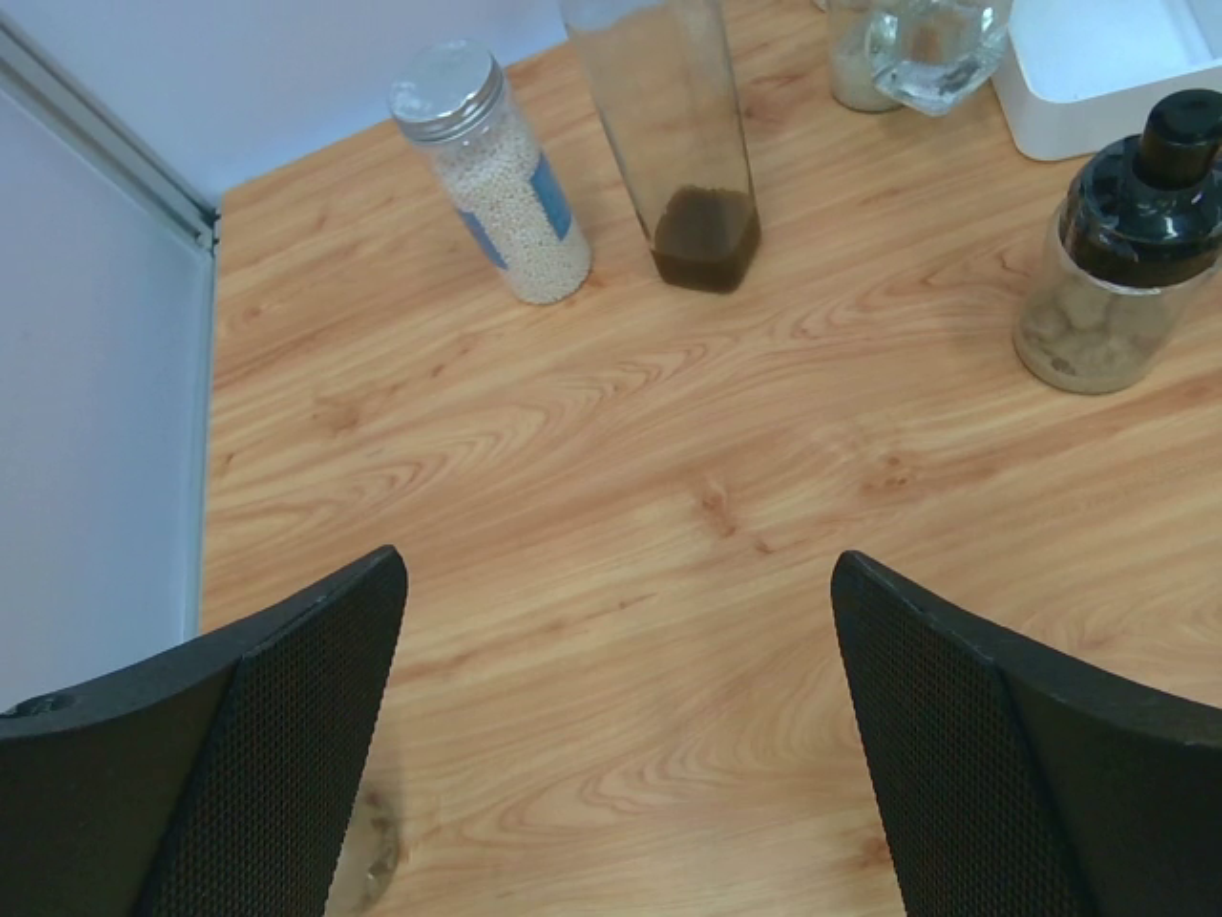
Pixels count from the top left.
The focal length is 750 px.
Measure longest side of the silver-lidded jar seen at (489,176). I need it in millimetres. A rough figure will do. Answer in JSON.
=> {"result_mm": 155}
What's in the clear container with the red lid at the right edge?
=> The lid on that container is black, not red, and it holds pale, roundish lumps.
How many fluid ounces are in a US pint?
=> There are 16 US fluid ounces in a US pint.
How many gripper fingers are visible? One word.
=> Two
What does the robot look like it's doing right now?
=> The gripper is open and empty over the table, possibly about to pick up one of the containers, but no specific task is clear.
